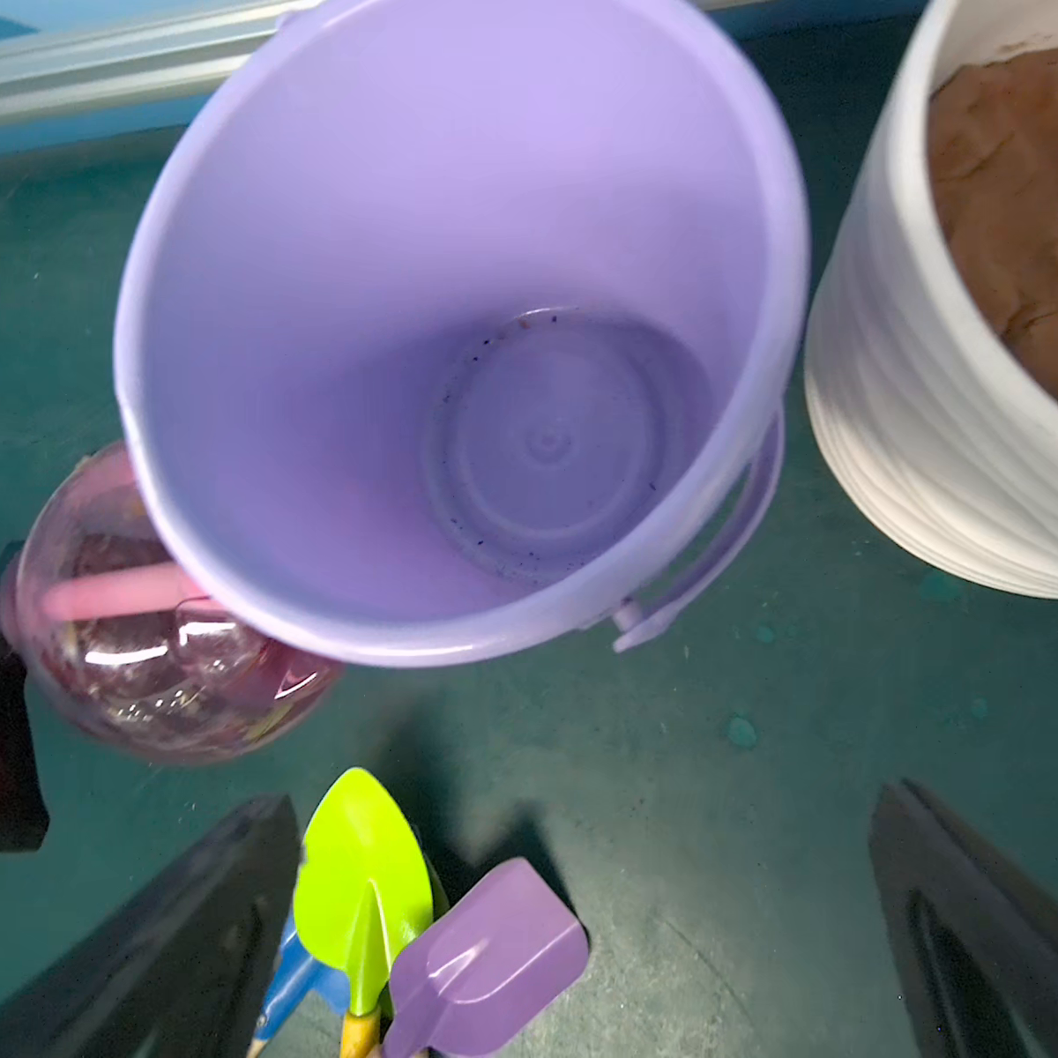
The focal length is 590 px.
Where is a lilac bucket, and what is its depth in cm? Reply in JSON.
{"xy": [477, 512], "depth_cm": 34.1}
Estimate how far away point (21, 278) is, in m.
0.449
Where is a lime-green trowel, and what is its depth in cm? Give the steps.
Position in the image: (365, 890)
Endpoints: (297, 932), (430, 883)
Span in the image = √((430 - 297)² + (932 - 883)²) = 142 px
Actual span ≈ 7.3 cm
Distance from the camera = focal length · actual span / span in the image = 590 · 7.3 / 142 = 30.3 cm
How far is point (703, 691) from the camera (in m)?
0.303
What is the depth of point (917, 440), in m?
0.191
